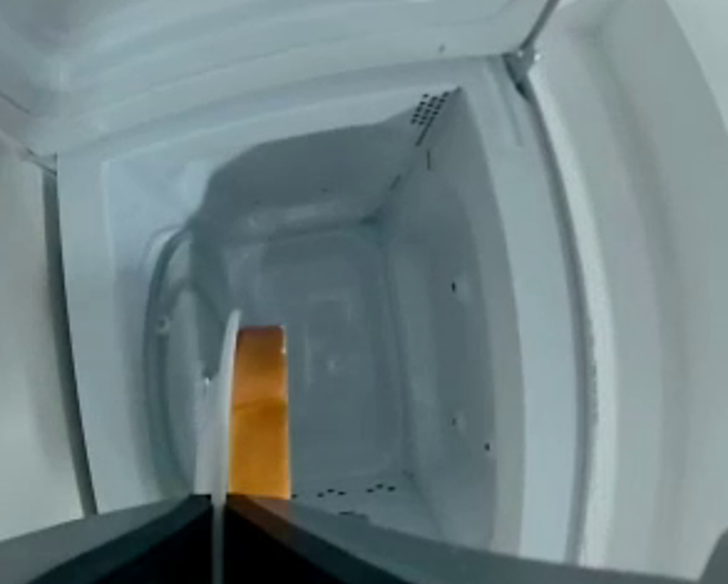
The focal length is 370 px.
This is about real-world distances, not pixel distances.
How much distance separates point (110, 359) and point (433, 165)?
8.50 inches

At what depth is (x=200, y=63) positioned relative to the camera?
0.418 feet

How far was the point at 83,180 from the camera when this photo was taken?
147 millimetres

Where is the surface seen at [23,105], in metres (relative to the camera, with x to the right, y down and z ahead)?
(-0.130, -0.082, 0.102)

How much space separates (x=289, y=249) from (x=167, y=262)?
22.4 cm

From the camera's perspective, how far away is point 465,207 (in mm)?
206

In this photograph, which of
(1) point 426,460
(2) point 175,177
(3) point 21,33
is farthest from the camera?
(1) point 426,460

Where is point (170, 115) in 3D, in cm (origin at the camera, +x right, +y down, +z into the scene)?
(-8.3, -8.4, 14.8)

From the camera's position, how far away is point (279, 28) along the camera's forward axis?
0.412 ft

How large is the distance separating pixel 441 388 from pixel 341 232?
0.200 m

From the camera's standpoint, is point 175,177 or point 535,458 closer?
point 535,458

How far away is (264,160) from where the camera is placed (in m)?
0.262

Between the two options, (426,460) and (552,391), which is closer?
(552,391)

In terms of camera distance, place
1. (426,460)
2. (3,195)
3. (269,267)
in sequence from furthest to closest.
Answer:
1. (269,267)
2. (426,460)
3. (3,195)

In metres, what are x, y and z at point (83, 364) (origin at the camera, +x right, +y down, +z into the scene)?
(-0.130, 0.034, 0.140)

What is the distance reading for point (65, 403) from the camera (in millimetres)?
145

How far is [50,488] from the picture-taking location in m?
0.123

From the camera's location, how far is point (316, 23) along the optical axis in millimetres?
129

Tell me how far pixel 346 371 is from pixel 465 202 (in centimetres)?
27.4

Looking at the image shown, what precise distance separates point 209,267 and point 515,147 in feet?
0.874

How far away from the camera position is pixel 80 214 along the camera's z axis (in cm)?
14.6

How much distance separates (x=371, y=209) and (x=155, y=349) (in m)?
0.277

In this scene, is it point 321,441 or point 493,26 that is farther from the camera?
point 321,441
